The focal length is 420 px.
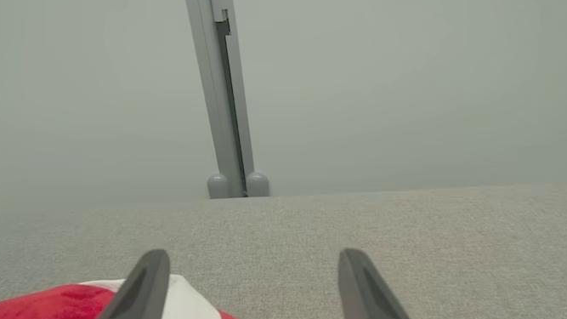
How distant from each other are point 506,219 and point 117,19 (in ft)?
1.928

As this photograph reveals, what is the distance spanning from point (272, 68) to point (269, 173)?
0.597ft

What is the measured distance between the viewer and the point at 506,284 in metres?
0.276

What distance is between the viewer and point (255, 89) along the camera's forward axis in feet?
2.253

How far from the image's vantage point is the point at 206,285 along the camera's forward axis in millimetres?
287

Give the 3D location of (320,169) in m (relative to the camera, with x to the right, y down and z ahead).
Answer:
(0.062, 0.019, 0.740)

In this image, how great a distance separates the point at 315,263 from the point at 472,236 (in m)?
0.124

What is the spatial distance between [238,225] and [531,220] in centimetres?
23.9

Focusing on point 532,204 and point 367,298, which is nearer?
point 367,298

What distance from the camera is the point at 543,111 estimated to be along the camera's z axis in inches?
26.45

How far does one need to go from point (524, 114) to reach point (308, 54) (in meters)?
0.339

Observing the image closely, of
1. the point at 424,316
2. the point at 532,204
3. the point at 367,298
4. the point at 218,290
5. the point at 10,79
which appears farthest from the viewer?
the point at 10,79

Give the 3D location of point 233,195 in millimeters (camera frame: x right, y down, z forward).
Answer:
(-96, 67, 781)

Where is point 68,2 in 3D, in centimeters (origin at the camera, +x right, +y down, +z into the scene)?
(-32.6, -23.7, 64.3)

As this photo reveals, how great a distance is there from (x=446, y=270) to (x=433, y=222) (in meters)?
0.068

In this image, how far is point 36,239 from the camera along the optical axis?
37.3 centimetres

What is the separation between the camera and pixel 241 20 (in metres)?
0.644

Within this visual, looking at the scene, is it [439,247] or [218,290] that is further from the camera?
[439,247]

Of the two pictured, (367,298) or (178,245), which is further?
(178,245)

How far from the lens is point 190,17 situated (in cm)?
64.8

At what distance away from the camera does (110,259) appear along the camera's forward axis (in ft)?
1.075

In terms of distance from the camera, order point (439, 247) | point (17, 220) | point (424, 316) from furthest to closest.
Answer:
point (17, 220) → point (439, 247) → point (424, 316)

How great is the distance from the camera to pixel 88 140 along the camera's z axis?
0.739 metres
